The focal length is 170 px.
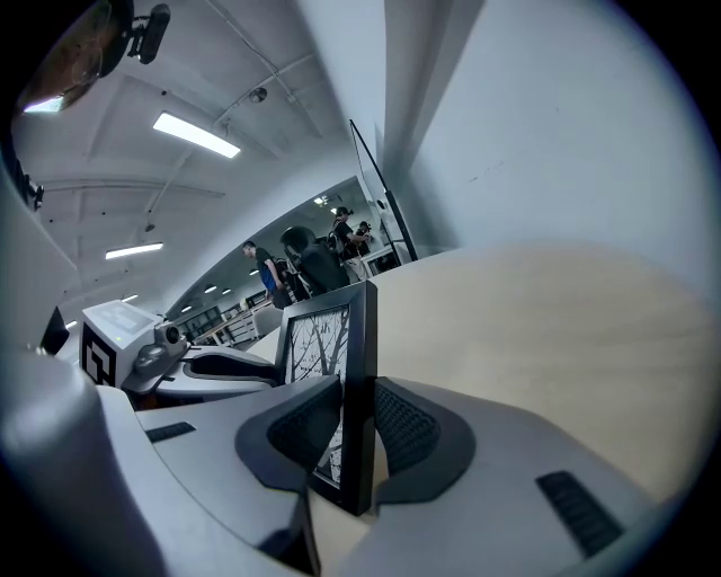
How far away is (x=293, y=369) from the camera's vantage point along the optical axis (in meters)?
0.130

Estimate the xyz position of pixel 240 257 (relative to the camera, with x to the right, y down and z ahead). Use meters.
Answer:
(-3.082, -0.803, 3.870)

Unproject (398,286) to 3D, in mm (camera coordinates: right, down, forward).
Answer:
(127, -5, 539)

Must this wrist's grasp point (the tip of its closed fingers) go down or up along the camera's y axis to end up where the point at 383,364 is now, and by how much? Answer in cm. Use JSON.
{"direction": "down", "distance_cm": 5.7}

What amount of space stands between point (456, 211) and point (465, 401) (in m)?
0.999

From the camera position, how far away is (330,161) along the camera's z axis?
8.128 feet

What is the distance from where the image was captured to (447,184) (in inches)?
29.55

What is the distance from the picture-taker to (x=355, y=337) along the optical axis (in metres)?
0.107

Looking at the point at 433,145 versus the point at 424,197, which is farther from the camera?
the point at 424,197

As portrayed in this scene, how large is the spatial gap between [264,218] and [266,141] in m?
1.321

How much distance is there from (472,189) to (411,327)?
68.5 cm

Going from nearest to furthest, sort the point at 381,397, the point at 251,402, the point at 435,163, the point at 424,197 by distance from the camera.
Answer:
the point at 251,402 < the point at 381,397 < the point at 435,163 < the point at 424,197

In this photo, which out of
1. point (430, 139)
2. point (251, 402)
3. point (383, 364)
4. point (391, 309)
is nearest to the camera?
point (251, 402)

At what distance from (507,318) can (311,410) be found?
0.252 meters

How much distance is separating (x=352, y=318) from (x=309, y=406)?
5.9cm

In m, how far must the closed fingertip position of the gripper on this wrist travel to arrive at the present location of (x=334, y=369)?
0.011

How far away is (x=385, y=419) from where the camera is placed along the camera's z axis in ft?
0.265

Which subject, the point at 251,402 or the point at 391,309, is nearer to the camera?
the point at 251,402

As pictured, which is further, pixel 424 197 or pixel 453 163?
pixel 424 197

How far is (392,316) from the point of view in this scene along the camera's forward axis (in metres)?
0.363

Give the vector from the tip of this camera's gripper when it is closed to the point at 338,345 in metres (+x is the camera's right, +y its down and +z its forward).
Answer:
(-0.007, -0.014, 0.006)

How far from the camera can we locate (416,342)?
0.802 ft

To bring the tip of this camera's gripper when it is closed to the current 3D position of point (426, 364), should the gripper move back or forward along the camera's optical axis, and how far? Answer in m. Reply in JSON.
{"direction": "forward", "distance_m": 0.086}

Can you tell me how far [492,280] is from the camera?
11.45 inches

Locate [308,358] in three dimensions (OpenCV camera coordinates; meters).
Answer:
(-0.040, 0.055, 0.125)

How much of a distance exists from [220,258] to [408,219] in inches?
145.17

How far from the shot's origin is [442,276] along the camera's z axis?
44.6 centimetres
